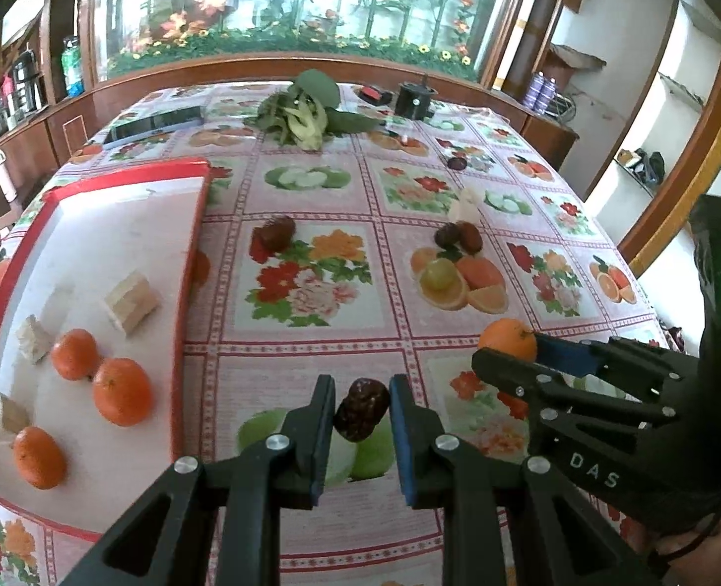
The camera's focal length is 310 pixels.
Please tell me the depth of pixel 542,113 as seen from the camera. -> 111.3 centimeters
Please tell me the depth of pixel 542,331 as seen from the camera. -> 22.4 centimeters
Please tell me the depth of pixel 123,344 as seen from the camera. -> 14.9 centimeters
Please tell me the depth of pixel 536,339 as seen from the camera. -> 15.4 centimeters
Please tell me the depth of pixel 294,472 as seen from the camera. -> 6.9 centimeters
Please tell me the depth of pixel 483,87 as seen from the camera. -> 113.3 centimeters
